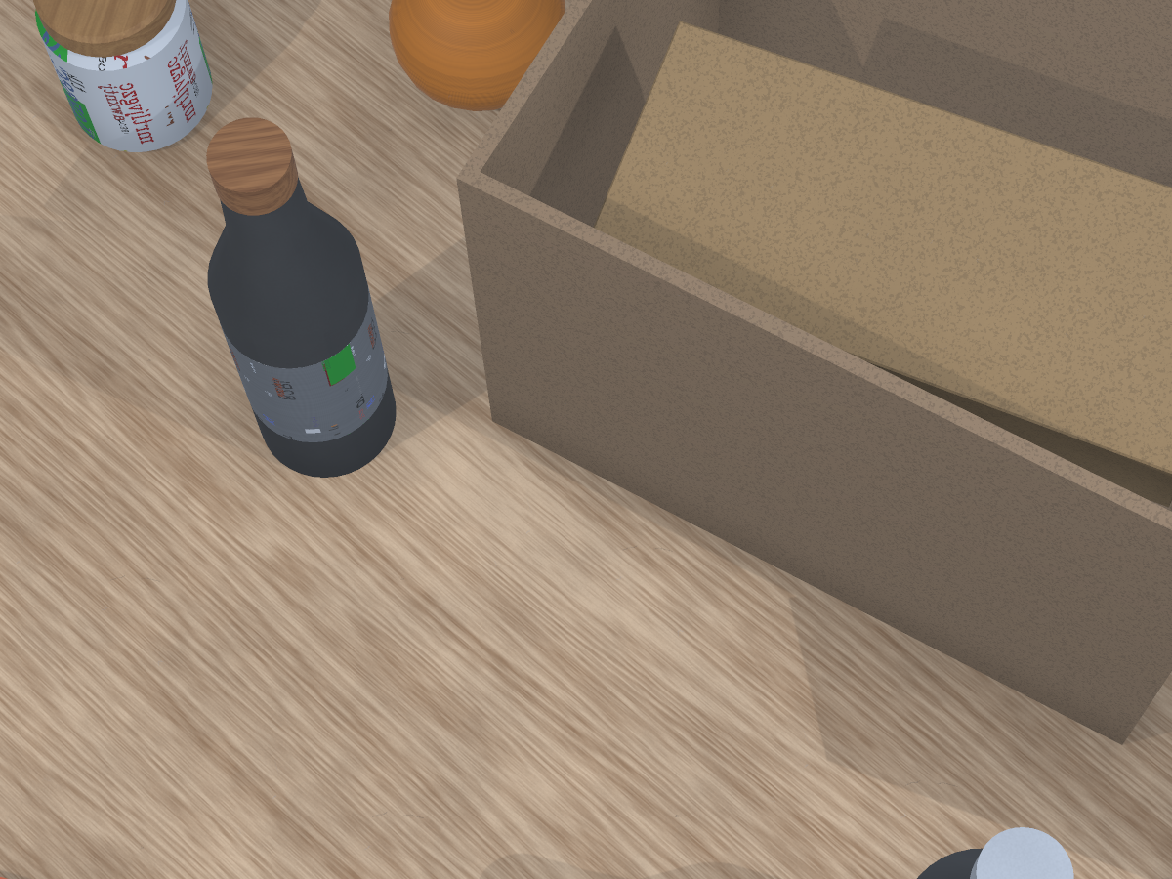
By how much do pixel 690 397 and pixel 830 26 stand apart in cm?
20.1

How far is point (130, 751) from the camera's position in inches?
39.95

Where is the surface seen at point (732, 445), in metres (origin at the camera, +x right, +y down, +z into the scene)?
(0.056, 0.002, 0.947)

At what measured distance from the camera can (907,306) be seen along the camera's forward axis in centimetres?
86.6

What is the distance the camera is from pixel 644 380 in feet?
3.072

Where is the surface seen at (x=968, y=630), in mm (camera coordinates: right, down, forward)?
(154, 77, 985)

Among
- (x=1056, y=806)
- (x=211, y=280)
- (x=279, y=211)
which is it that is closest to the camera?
(x=279, y=211)

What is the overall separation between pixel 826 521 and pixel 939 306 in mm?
130

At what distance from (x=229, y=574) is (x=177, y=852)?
0.395ft

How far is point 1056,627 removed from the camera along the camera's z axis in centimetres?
93.4

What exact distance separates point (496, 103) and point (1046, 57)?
0.254 metres

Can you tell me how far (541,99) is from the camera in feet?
2.928

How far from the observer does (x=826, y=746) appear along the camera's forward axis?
39.73 inches

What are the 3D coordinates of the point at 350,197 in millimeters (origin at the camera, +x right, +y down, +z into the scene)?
(-107, -110, 1112)

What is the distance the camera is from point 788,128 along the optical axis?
88.6 cm

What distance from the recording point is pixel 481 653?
102.8 centimetres

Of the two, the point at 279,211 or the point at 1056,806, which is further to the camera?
the point at 1056,806

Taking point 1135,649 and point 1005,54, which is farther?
point 1005,54

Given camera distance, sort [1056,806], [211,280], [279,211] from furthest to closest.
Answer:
[1056,806], [211,280], [279,211]

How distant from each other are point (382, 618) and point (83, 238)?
0.230 metres

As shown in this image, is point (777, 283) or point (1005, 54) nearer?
point (777, 283)

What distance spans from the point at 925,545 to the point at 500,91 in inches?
11.76

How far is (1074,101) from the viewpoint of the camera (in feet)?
3.236
